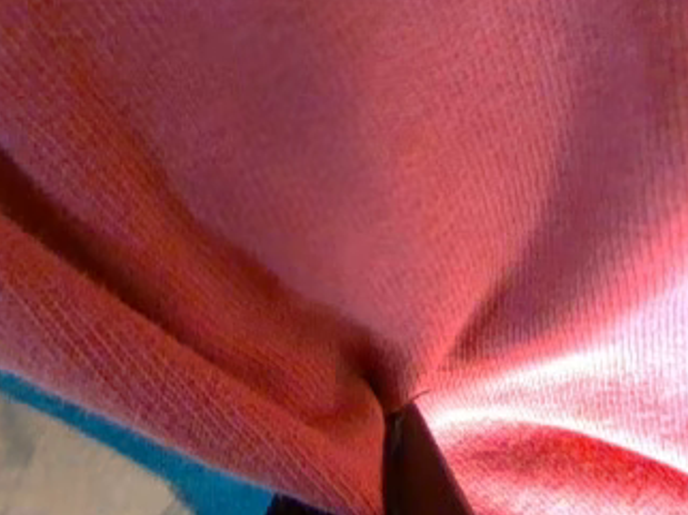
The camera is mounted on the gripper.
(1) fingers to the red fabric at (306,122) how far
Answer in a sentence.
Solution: The fingertips are 0.055 m from the red fabric.
